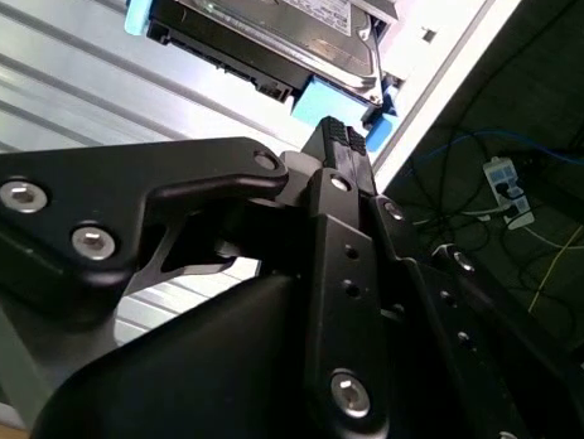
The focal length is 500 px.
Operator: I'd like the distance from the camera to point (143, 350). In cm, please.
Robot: 7 centimetres
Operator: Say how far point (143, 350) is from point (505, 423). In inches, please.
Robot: 2 inches
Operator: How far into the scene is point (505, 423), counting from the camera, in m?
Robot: 0.07 metres
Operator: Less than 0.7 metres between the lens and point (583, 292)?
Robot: no
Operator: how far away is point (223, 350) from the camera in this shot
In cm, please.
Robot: 7 centimetres
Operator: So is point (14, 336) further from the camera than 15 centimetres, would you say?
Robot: no
